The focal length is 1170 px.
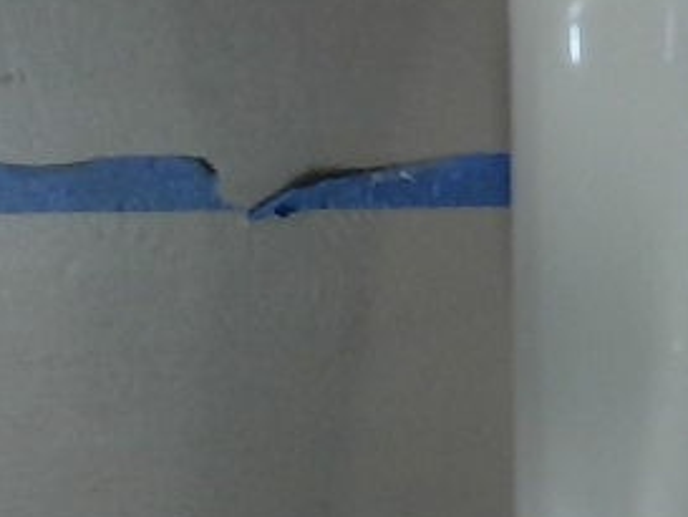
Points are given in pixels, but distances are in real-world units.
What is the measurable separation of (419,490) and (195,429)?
4.3 centimetres

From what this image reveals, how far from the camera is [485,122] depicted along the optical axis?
0.188 m

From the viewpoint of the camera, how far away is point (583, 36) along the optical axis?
0.412 feet

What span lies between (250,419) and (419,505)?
36 mm

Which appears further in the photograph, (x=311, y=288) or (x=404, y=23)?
(x=311, y=288)

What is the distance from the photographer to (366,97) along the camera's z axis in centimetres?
18.8

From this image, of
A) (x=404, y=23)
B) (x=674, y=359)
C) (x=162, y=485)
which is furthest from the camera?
(x=162, y=485)

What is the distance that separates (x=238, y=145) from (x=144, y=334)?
40 mm

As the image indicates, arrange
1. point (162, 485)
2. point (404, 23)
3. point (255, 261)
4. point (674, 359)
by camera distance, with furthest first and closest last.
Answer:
point (162, 485)
point (255, 261)
point (404, 23)
point (674, 359)

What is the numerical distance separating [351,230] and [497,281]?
0.027 metres

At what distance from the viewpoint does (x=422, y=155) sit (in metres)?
0.192

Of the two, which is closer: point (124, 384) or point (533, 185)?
point (533, 185)

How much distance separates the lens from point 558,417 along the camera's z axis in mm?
136

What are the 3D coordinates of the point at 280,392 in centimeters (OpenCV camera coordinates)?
(-1.1, 2.4, 21.4)

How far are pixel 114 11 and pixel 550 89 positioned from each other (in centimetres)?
8.2

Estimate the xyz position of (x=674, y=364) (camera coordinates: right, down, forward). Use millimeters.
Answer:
(37, 12, 130)

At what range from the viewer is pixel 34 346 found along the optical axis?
0.698ft

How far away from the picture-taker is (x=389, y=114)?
18.9cm

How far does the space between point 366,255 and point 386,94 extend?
0.029 metres

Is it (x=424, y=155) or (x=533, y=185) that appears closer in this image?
(x=533, y=185)

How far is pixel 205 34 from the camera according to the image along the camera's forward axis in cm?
18.5

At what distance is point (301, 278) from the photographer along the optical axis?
0.204 meters

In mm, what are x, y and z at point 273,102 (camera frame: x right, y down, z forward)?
(-11, -25, 189)
